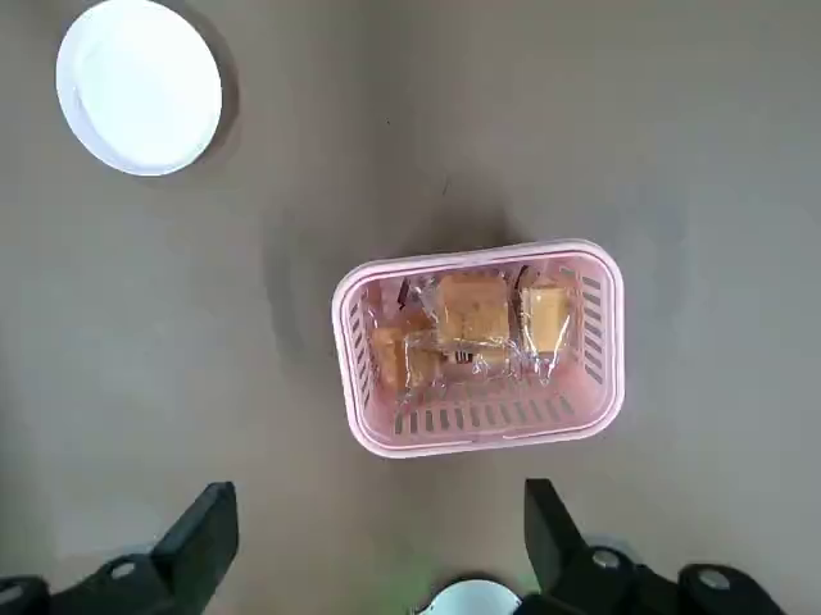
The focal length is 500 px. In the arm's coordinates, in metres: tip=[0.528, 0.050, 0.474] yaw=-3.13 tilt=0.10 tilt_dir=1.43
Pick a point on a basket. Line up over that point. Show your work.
Basket: pixel (384, 422)
Going straight down, the gripper lands at: (412, 271)
Offset right in the image ~ -0.031 m
Offset up in the image ~ -0.149 m
Image right, in the arm's axes = (cos(yaw), sin(yaw)) = (cos(-3.13), sin(-3.13)) = (-1.000, -0.012)
Image up, in the arm's axes = (-sin(yaw), cos(yaw)) = (0.012, -1.000)
Move = offset right * image right + offset up * image up = -0.031 * (-1.000, -0.012) + (-0.149) * (0.012, -1.000) = (0.029, 0.149) m
Goal = tip + move = (0.528, 0.050) + (0.029, 0.149) = (0.557, 0.199) m
Distance to move = sqrt(0.029**2 + 0.149**2) = 0.152 m
Lined up already (within 0.02 m)? 0.152 >= 0.02, so no
